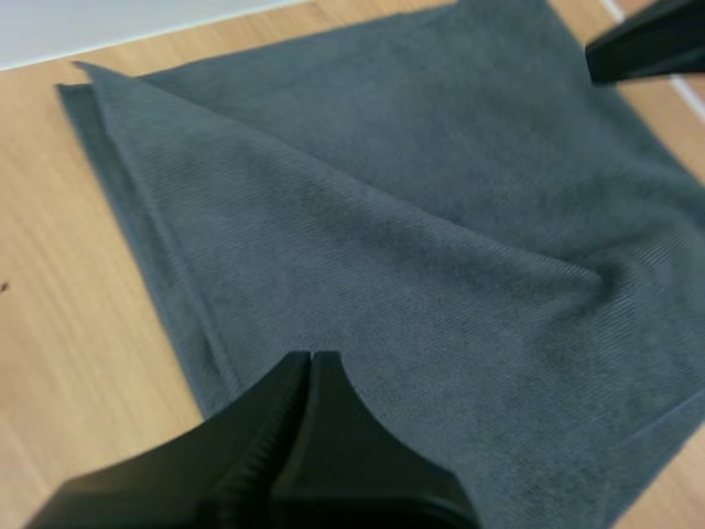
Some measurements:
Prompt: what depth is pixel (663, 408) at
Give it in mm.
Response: roughly 272 millimeters

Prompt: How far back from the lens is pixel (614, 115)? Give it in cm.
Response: roughly 36.9 centimeters

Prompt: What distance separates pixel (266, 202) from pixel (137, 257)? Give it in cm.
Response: roughly 7.3 centimeters

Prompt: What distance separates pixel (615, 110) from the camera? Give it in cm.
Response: roughly 37.1 centimeters

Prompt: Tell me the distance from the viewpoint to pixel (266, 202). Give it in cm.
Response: roughly 24.4 centimeters

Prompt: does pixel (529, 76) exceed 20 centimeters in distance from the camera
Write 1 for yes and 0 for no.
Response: 1

